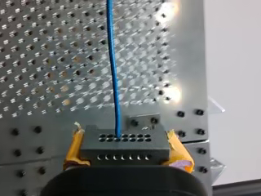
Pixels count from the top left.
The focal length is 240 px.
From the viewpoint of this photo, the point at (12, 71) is 34 centimeters away.
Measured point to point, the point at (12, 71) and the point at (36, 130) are 9 centimeters apart.
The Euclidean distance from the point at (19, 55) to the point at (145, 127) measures 20 centimeters.
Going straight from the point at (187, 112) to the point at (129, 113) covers 9 centimeters.
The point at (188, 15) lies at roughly 37 centimeters from the camera.
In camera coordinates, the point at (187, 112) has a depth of 38 centimeters.
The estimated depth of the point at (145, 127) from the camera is 36 centimeters.
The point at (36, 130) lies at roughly 35 centimeters from the camera.
